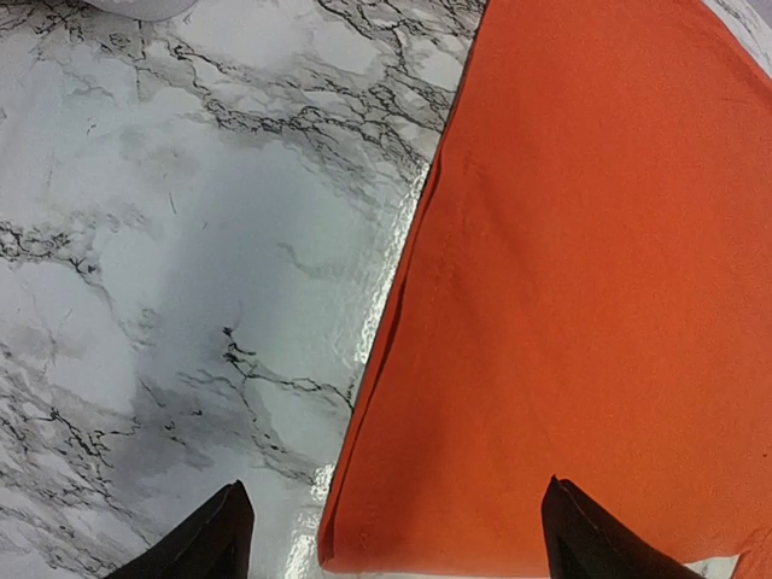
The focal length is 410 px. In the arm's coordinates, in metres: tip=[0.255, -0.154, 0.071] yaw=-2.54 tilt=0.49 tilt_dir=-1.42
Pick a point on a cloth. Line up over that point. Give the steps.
Cloth: pixel (574, 332)
Spot straight below the gripper: (362, 435)
Error right in the picture ≈ 0.100 m
Error up in the picture ≈ 0.036 m
Picture right, in the arm's axes = (cos(yaw), sin(yaw)) = (cos(-2.54), sin(-2.54)) = (-0.824, -0.566)
Picture up, in the arm's axes = (-sin(yaw), cos(yaw)) = (0.566, -0.824)
Move = error right · picture right + error up · picture up = 0.100 · (-0.824, -0.566) + 0.036 · (0.566, -0.824) = (-0.062, -0.086) m
Goal = tip + move = (0.255, -0.154) + (-0.062, -0.086) = (0.193, -0.240) m
Distance to move = √((-0.062)² + (-0.086)²) = 0.106 m
Lined up already (within 0.02 m)? 0.106 ≥ 0.02, so no
